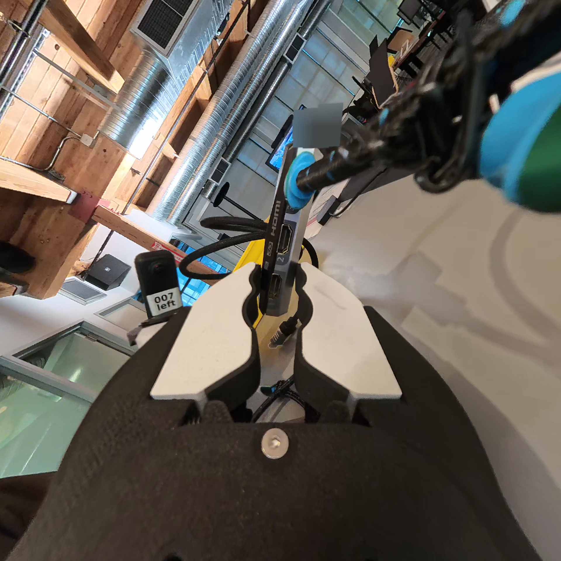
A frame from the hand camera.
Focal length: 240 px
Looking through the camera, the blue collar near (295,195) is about 101 mm away.
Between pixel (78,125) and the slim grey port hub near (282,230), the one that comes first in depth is the slim grey port hub near (282,230).
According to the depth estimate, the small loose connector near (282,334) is 317 mm from the camera.
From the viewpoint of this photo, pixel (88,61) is 2006 mm away.
